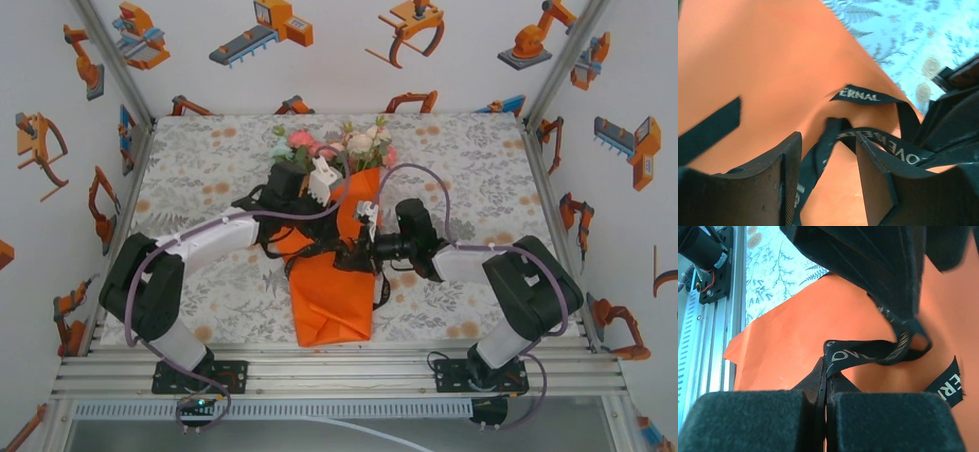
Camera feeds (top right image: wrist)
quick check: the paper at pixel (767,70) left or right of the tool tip The paper at pixel (767,70)? left.
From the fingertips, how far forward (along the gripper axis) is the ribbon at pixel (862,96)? Still 6.7 centimetres.
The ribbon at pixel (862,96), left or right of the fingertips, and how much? 3.8 centimetres to the right, more or less.
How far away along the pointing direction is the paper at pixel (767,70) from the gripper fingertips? 7.2 centimetres or so.
